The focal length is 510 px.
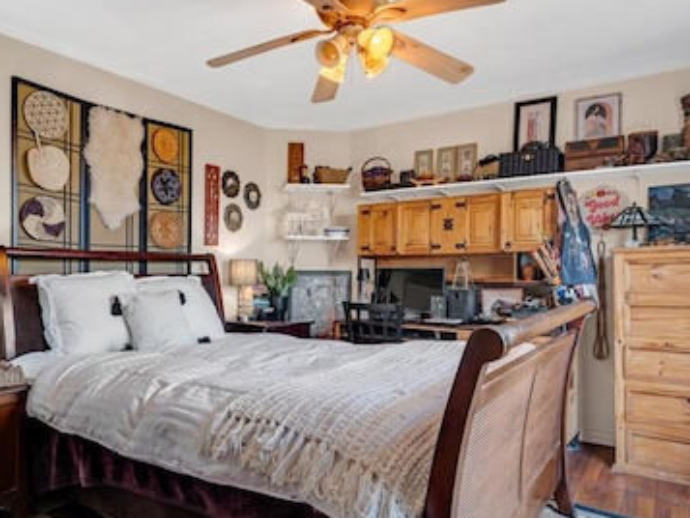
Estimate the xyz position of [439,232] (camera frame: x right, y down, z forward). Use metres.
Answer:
(0.75, -0.22, 4.56)

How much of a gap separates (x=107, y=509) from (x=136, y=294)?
1.29 m

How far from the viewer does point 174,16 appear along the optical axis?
2.85 m

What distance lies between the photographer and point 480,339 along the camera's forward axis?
1.23 meters

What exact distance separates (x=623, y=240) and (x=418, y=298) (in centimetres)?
156

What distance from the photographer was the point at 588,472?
3.53 m

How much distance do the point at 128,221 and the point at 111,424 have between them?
6.60ft

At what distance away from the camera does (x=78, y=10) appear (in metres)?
2.70

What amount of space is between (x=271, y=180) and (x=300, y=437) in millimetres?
3785

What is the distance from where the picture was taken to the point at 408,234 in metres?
4.69

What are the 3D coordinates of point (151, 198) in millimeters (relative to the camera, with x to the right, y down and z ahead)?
(-1506, -470, 3749)

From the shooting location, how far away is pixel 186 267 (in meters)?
4.02

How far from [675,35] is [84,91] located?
3.78 m

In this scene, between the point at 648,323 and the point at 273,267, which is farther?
the point at 273,267

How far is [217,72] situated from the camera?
12.2 feet

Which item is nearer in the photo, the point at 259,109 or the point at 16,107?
the point at 16,107

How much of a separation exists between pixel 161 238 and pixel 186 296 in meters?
0.74

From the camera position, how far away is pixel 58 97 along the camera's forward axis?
3.07 meters

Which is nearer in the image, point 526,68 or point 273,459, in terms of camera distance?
point 273,459

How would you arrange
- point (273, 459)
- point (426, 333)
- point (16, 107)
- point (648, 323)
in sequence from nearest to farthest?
point (273, 459)
point (16, 107)
point (648, 323)
point (426, 333)

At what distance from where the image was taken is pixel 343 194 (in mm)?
5227

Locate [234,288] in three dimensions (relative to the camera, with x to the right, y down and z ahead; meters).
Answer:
(-1.05, 0.28, 4.61)

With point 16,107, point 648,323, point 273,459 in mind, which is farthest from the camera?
point 648,323
